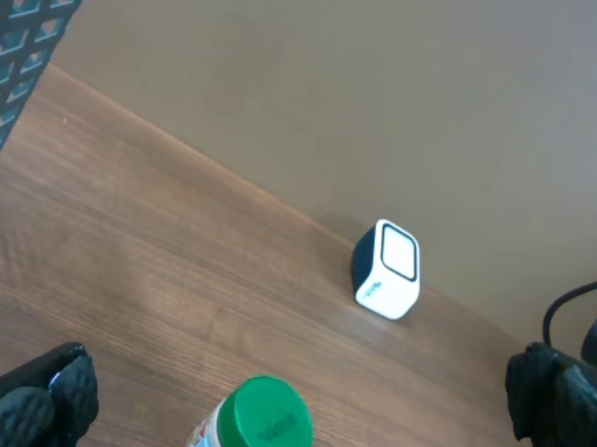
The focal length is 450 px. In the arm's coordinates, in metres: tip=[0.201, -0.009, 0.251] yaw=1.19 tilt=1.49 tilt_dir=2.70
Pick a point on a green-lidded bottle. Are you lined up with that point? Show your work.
Green-lidded bottle: at (260, 424)
Spot straight below the gripper: below the picture
Error right in the picture ≈ 0.052 m
Error up in the picture ≈ 0.063 m
Picture right, in the arm's axes = (cos(yaw), sin(yaw)) = (cos(1.19), sin(1.19)) = (0.372, 0.928)
Picture up, in the arm's axes = (-sin(yaw), cos(yaw)) = (-0.928, 0.372)
Move = error right × picture right + error up × picture up = 0.052 × (0.372, 0.928) + 0.063 × (-0.928, 0.372) = (-0.039, 0.072) m
Target = tip + move = (0.201, -0.009) + (-0.039, 0.072) = (0.162, 0.063) m
Length of the move = √((-0.039)² + 0.072²) = 0.082 m
Lined up (within 0.02 m)? 0.082 ≥ 0.02, so no
